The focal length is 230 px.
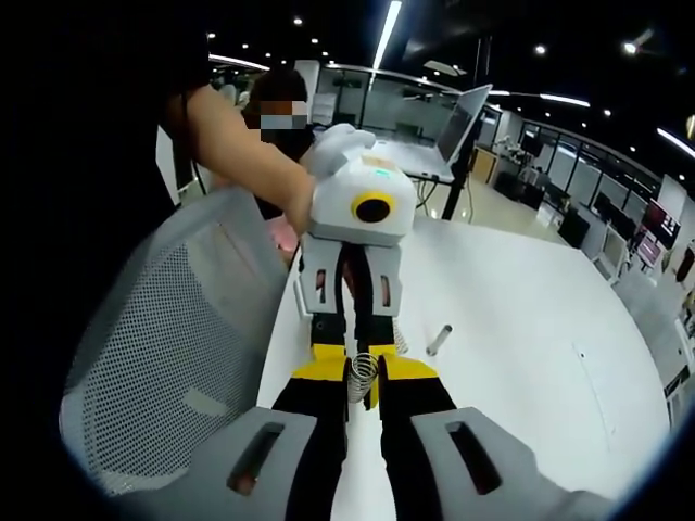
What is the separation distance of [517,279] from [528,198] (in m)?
5.01

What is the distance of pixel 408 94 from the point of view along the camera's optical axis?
4.34 m

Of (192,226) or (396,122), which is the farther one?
(396,122)

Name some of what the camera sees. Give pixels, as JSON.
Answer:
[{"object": "mesh chair", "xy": [164, 347]}]

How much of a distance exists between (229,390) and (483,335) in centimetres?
36.9

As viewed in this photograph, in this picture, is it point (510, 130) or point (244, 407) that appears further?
point (510, 130)

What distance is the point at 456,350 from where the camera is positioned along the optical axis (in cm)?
29.3

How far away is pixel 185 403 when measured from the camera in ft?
0.46

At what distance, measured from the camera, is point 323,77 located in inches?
169.08

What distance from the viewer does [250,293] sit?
0.28 metres

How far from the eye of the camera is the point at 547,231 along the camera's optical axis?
317.3 cm

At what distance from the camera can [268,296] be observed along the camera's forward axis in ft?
1.06

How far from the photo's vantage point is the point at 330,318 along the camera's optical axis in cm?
16.4

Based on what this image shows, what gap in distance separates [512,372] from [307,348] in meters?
0.30

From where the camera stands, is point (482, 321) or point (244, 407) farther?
point (482, 321)

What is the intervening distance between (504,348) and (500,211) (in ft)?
12.59

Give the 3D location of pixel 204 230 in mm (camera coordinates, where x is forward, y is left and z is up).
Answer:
(221, 175, 30)

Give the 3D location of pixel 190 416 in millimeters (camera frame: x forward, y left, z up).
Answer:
(139, 164, -157)
